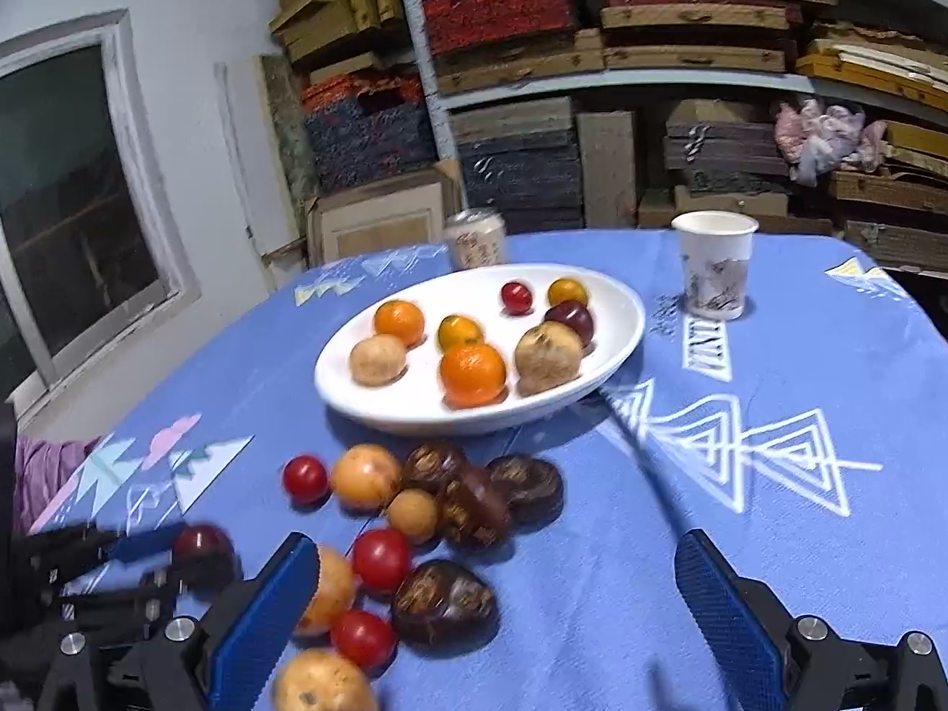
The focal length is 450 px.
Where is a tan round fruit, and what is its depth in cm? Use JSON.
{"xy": [321, 698], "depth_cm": 13.0}
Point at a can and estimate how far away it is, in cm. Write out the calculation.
Location: (474, 232)
Edge pixels: (447, 242), (505, 233)
Size in pixels = √((505 - 447)² + (242 - 233)²) = 59 px
Actual size ≈ 6.1 cm
Depth = focal length · actual size / size in pixels = 450 · 6.1 / 59 = 46.5 cm
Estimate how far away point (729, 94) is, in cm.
94.9
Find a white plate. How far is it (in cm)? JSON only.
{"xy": [461, 290], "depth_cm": 43.8}
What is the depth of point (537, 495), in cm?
21.1
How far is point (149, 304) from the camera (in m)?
1.102
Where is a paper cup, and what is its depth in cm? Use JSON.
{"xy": [714, 239], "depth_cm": 30.5}
